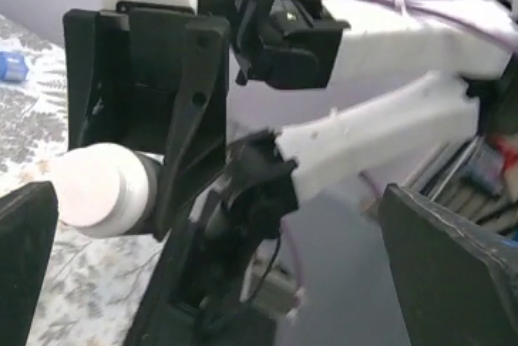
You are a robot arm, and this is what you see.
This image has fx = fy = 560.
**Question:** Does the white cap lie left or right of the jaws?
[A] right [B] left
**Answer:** [B] left

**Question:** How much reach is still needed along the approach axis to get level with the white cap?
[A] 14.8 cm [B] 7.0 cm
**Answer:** [B] 7.0 cm

